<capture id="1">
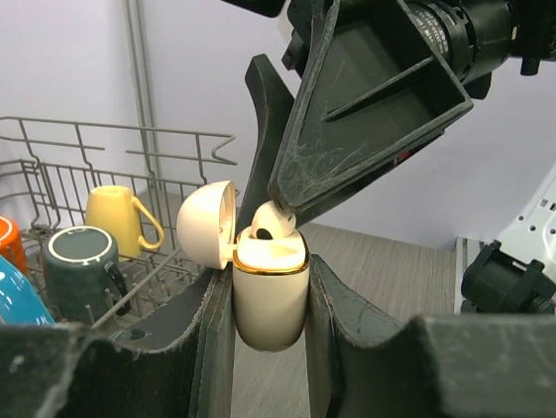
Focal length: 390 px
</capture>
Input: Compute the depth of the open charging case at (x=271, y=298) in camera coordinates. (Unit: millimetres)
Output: 108 millimeters
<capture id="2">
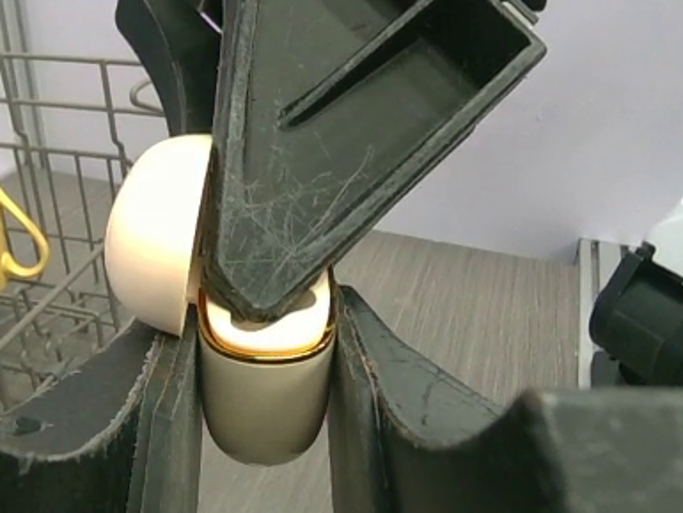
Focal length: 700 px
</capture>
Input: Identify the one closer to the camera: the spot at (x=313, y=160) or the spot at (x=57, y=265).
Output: the spot at (x=313, y=160)
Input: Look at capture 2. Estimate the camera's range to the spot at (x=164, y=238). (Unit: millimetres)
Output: 99 millimeters
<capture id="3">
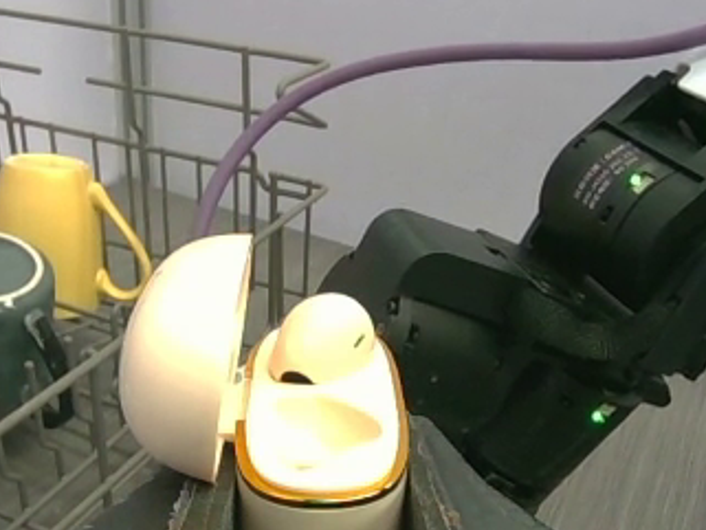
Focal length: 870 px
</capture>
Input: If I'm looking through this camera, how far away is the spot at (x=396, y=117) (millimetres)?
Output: 843 millimeters
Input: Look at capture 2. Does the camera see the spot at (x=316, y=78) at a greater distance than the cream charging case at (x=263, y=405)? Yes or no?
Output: yes
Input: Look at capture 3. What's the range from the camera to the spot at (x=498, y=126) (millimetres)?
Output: 797 millimeters
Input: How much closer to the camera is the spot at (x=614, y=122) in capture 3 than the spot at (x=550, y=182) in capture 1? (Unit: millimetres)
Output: 105 millimeters
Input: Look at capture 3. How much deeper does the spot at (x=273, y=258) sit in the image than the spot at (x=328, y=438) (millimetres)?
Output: 440 millimeters
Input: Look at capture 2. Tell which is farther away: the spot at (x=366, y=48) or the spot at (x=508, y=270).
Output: the spot at (x=508, y=270)
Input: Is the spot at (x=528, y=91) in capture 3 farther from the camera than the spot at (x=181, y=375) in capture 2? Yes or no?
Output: yes
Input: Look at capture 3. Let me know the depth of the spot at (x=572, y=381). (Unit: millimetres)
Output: 292 millimeters
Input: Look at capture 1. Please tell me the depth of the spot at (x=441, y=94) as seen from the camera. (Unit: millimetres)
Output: 147 millimeters
